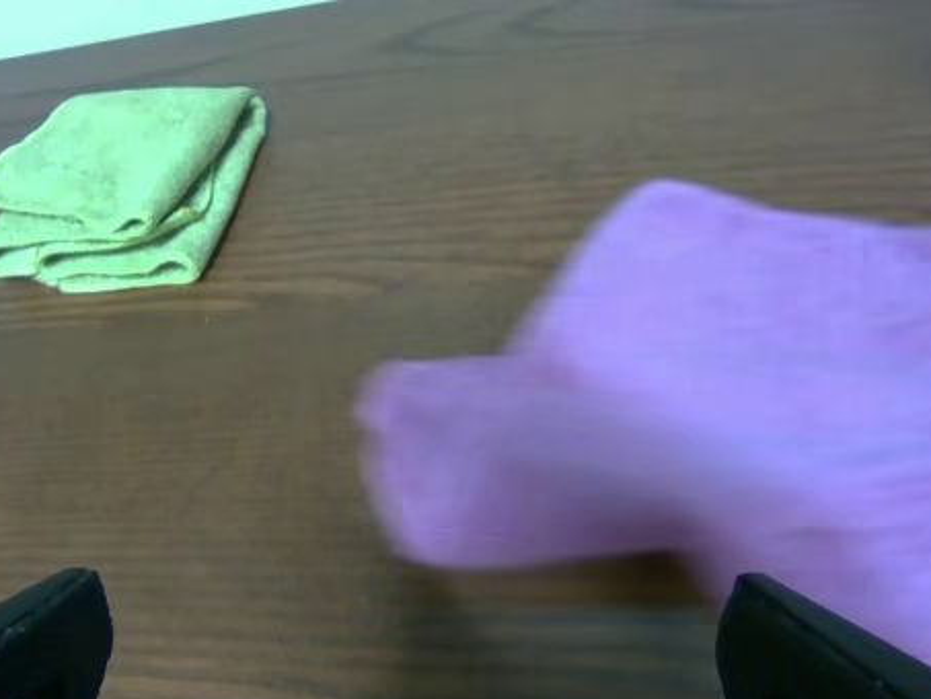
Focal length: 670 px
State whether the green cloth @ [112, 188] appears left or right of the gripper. left
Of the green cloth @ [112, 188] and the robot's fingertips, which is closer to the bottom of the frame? the robot's fingertips
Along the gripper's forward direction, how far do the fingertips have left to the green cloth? 29.2 cm
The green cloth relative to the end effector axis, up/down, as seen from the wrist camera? 0.4 cm up
